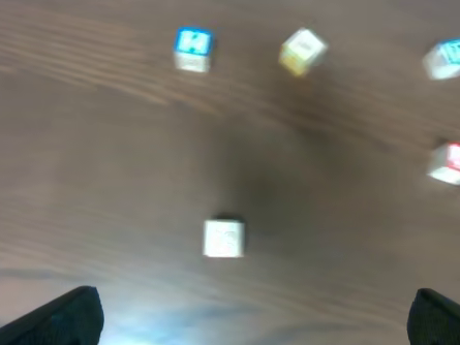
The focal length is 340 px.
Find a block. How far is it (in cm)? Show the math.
Pixel: (451, 58)
Edges: (444, 42), (456, 76)
Apparent span = √((456 - 444)² + (76 - 42)²) = 36 px
Physical span ≈ 4.1 cm
Distance = focal length · physical span / apparent span = 340 · 4.1 / 36 = 38.7 cm
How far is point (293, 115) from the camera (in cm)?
36.0
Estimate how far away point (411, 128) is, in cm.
37.1
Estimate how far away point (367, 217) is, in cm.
34.2
